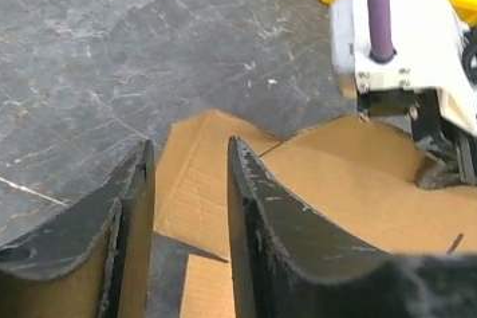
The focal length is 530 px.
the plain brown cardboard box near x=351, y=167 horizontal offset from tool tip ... Right 10.7 centimetres.
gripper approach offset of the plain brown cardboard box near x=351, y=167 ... 10.5 centimetres.
